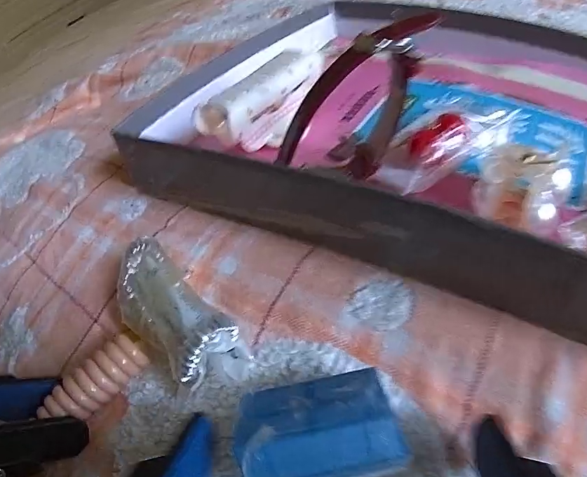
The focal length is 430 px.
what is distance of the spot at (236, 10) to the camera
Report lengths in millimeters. About 511 mm
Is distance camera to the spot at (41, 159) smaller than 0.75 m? Yes
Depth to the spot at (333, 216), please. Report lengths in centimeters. About 15.2 cm
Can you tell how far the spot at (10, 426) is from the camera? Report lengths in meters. About 0.113 m
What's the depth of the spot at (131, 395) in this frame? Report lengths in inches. About 5.8 in
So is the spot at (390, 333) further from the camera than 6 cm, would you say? Yes
